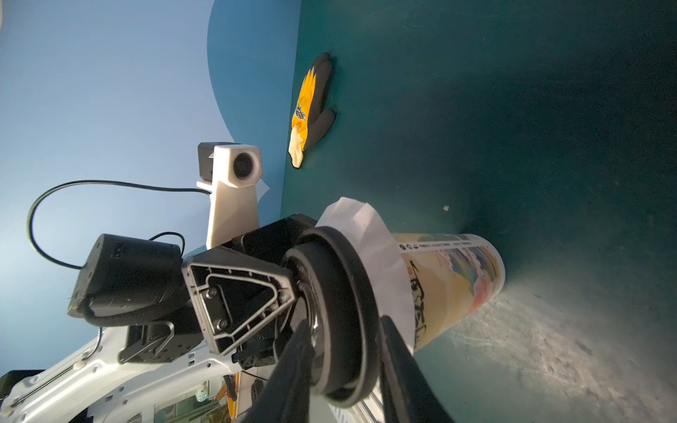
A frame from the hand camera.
depth at the leak-proof paper located at (384, 256) (inches)	4.8
depth at the black lid located at (330, 293) (inches)	4.5
depth at point (455, 227) (inches)	10.0
depth at point (426, 391) (inches)	2.5
